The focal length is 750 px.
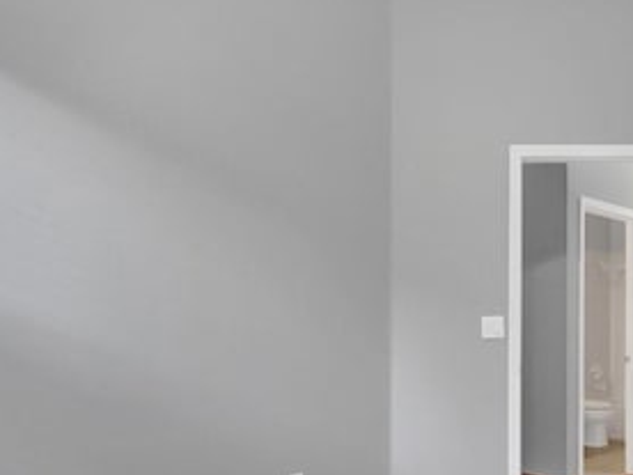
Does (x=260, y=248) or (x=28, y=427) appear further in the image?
(x=260, y=248)

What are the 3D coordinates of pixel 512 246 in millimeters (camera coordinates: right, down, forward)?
(1048, 50, 3896)

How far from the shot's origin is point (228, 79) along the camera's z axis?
351 centimetres

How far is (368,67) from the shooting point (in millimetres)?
4038

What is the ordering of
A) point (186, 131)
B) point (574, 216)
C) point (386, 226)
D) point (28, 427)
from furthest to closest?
point (574, 216) > point (386, 226) > point (186, 131) > point (28, 427)

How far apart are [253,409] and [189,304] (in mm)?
573

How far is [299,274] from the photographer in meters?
3.64

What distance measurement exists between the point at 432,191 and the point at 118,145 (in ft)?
5.45

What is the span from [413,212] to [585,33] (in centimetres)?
131

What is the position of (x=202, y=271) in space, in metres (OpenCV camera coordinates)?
(-0.47, 0.16, 3.31)

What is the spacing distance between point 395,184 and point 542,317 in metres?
1.94

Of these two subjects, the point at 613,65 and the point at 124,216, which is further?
the point at 613,65

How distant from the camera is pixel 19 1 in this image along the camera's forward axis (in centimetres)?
296

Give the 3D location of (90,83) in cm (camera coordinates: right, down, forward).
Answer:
(-84, -57, 309)

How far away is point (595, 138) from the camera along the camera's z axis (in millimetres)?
3899

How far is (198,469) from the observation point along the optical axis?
3.19m

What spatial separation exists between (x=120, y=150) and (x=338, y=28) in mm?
1382

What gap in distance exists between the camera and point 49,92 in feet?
9.79

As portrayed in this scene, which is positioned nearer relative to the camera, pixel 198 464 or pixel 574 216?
pixel 198 464

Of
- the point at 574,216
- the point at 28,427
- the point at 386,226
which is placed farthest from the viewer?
the point at 574,216

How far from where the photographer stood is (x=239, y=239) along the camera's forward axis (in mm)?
3450

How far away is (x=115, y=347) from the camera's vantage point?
3.03 metres

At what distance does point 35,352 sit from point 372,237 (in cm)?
177
